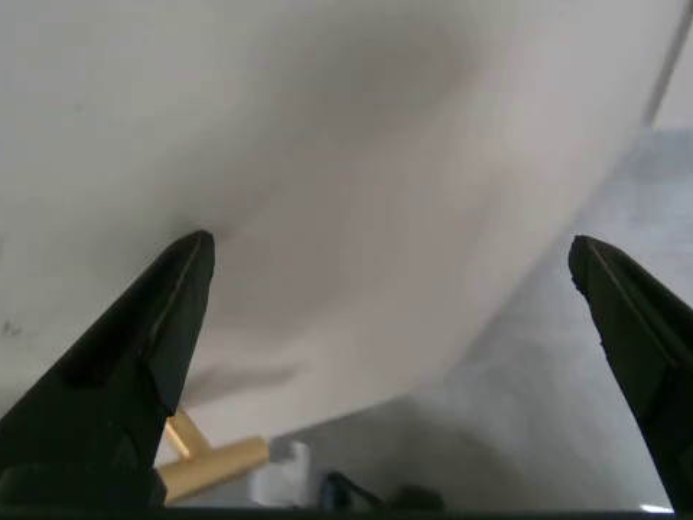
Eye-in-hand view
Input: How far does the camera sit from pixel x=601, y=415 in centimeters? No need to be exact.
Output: About 59 cm
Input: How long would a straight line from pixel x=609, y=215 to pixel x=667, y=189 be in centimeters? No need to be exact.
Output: About 8 cm
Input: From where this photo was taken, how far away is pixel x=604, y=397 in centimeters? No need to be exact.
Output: About 59 cm
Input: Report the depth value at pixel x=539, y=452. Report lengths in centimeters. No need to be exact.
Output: About 62 cm
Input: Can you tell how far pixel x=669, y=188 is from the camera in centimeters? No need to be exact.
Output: About 60 cm
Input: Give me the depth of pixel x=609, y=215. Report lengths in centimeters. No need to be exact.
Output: About 63 cm
